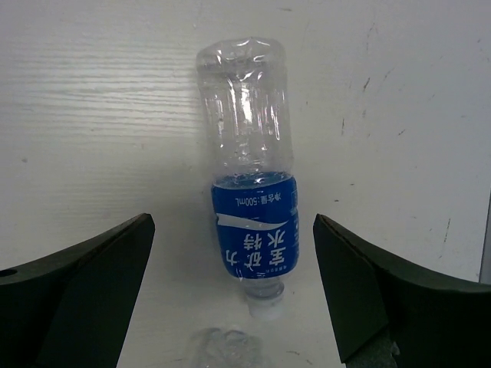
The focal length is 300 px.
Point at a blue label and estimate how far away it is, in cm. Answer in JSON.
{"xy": [256, 218], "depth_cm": 20.4}
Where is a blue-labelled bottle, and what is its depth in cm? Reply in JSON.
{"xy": [241, 72], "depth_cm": 22.3}
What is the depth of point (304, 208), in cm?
28.1
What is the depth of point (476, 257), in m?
0.343
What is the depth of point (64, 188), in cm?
23.0
